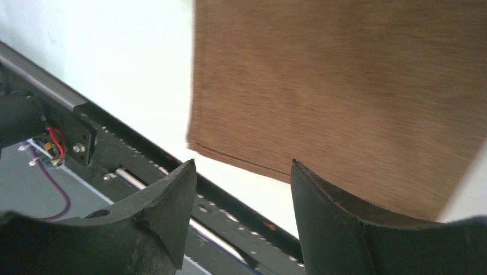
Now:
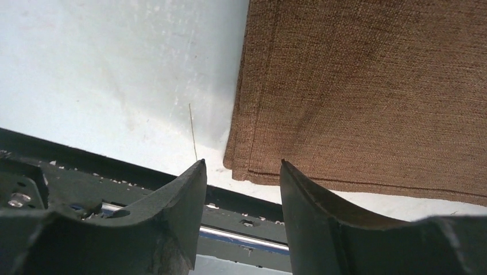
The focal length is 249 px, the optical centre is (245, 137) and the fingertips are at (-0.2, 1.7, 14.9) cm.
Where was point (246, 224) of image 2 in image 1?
[200, 208]
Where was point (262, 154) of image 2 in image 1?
[204, 130]
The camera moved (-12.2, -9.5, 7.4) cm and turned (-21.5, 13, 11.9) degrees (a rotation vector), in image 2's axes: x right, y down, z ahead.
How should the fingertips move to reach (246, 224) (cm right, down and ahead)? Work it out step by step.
In image 1: (200, 208)
Lens distortion: small
Without the rotation = (200, 208) rotated by (21.5, -13, -11.9) degrees = (148, 128)
Parallax in x = 148 - 246 = -98 px
Pixels from centre = 148 - 245 = -97 px
Depth = (focal length · move right - pixels from centre · move ahead) / parallax = (249 · (-12.2) - (-97) · 7.4) / (-98) = (-3037.8 - (-717.8)) / (-98) = -2320 / (-98) = 23.7 cm
Right of the camera = (x - centre x) · depth / focal length = (246 - 245) · 23.7 / 249 = 0.1 cm
Down from the camera = (y - centre y) · depth / focal length = (224 - 137) · 23.7 / 249 = 8.3 cm
Offset = (right, down, depth) - fingertips = (0.1, 8.3, 23.7) - (-0.2, 1.7, 14.9) = (0.3, 6.6, 8.8) cm
Between the fingers? no
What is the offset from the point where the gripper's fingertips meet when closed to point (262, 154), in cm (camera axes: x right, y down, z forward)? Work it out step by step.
In image 1: (204, 130)
Lens distortion: small
Without the rotation = (204, 130) rotated by (21.5, -13, -11.9) degrees = (125, 44)
Parallax in x = 125 - 262 = -137 px
Pixels from centre = 125 - 245 = -120 px
Depth = (focal length · move right - pixels from centre · move ahead) / parallax = (249 · (-12.2) - (-120) · 7.4) / (-137) = (-3037.8 - (-888)) / (-137) = -2149.8 / (-137) = 15.7 cm
Right of the camera = (x - centre x) · depth / focal length = (262 - 245) · 15.7 / 249 = 1.1 cm
Down from the camera = (y - centre y) · depth / focal length = (154 - 137) · 15.7 / 249 = 1.1 cm
Offset = (right, down, depth) - fingertips = (1.1, 1.1, 15.7) - (-0.2, 1.7, 14.9) = (1.3, -0.6, 0.8) cm
Between the fingers? maybe
